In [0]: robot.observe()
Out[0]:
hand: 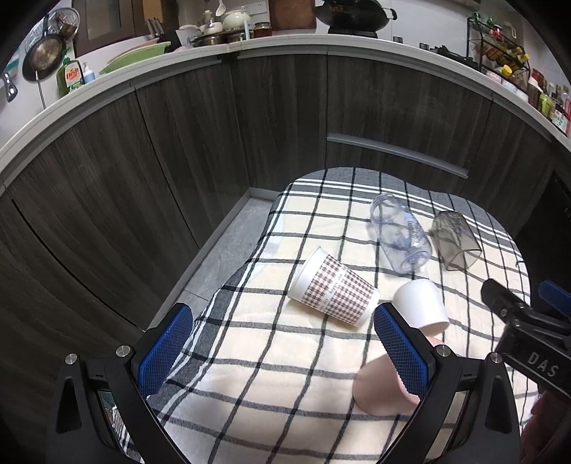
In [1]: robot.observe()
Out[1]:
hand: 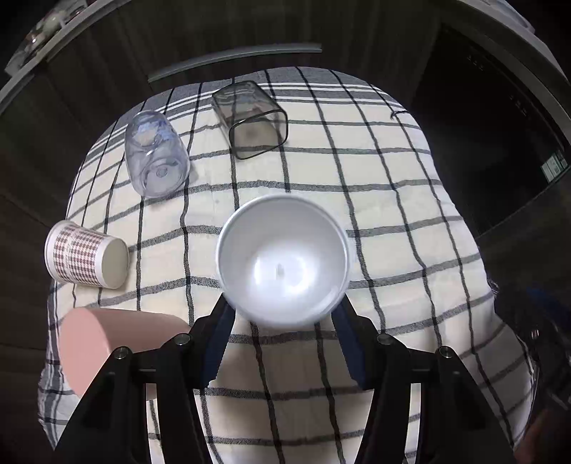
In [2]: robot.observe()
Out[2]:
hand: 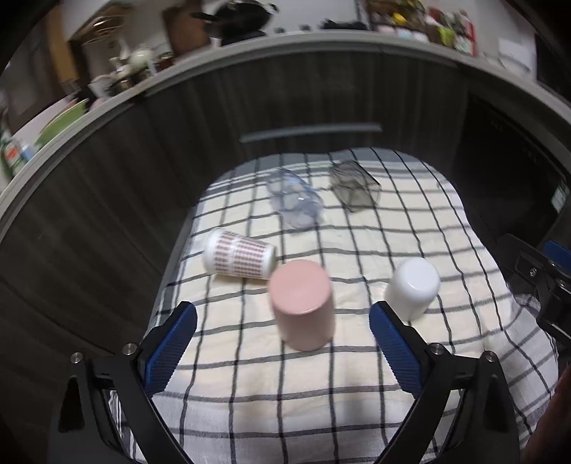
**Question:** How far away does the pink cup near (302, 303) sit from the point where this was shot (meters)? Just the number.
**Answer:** 0.179

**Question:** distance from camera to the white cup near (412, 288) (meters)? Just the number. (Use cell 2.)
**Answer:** 0.210

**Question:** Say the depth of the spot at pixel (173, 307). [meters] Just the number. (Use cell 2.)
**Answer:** 0.312

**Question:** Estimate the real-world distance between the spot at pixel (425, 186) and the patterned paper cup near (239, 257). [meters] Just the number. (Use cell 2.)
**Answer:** 0.413

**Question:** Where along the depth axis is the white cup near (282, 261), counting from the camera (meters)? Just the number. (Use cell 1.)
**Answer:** 0.098

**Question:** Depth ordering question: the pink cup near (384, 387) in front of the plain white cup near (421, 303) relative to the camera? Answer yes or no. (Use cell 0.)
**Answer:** yes

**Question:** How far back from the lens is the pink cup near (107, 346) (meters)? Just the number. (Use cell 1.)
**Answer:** 0.071

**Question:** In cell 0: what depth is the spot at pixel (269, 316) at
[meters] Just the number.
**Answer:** 0.265

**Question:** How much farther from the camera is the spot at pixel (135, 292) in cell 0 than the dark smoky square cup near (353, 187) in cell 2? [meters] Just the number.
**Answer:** 0.213

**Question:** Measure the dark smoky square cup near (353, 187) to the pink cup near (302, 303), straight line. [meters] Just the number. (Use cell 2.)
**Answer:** 0.248

